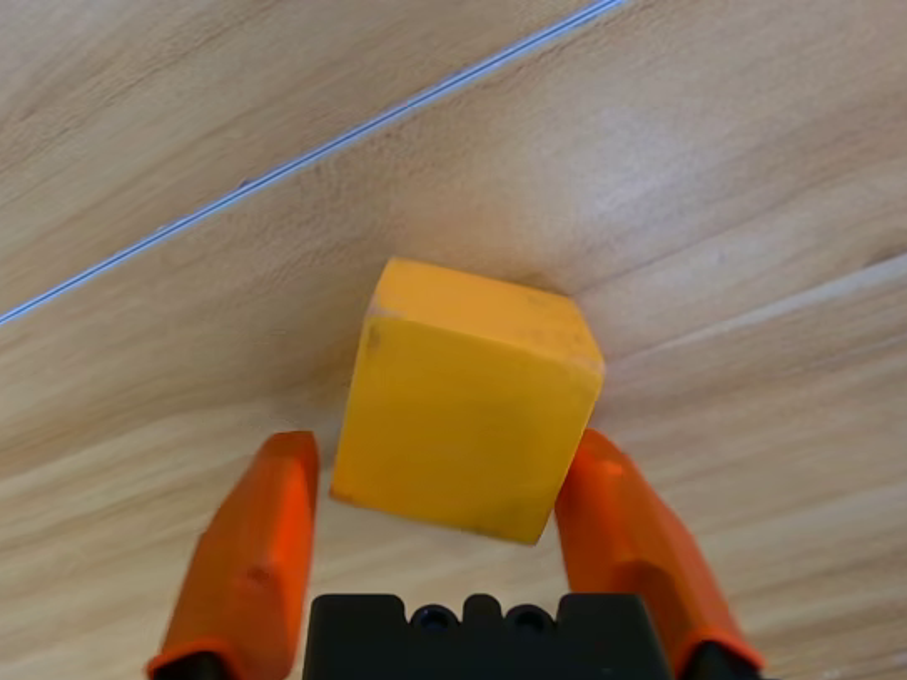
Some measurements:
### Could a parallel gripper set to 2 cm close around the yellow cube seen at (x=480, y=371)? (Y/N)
N

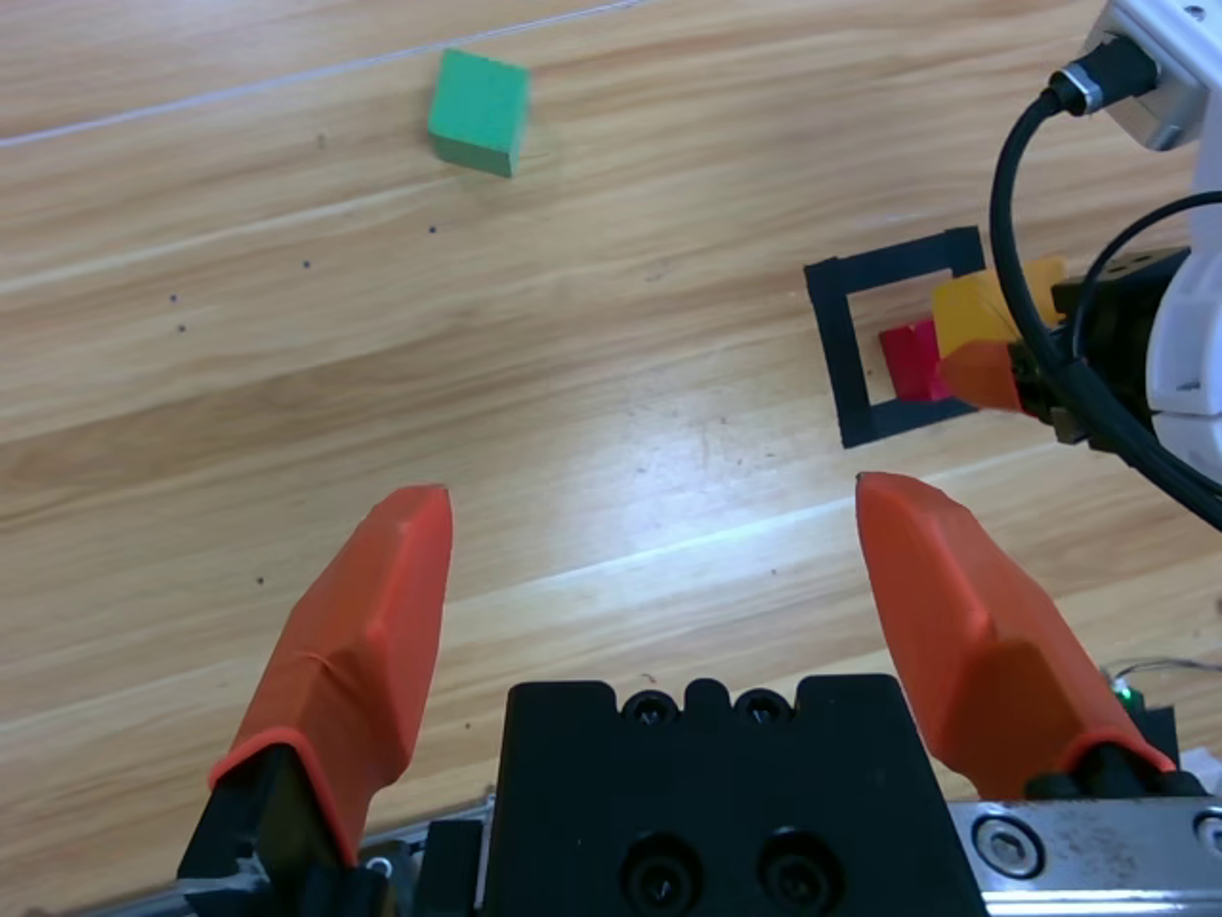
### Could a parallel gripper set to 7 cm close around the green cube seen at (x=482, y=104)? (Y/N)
Y

